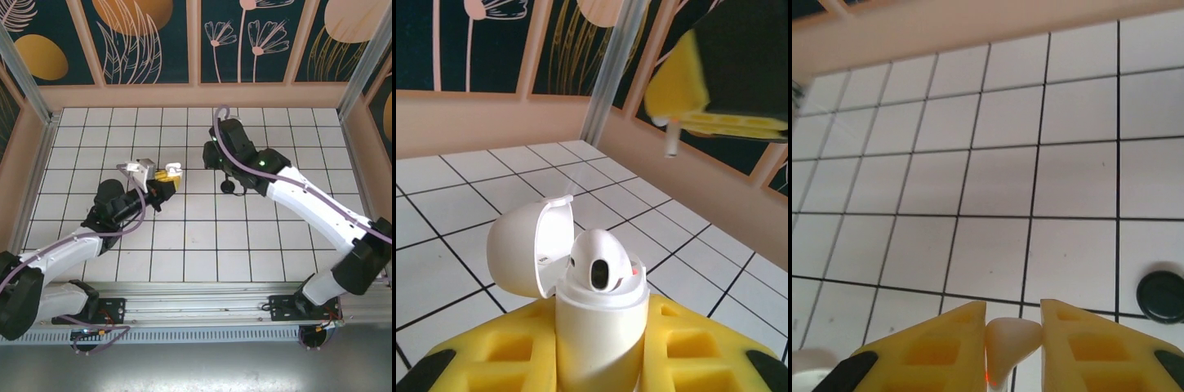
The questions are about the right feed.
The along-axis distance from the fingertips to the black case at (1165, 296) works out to 6 in.
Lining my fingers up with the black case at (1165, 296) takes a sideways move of 6 in to the right.
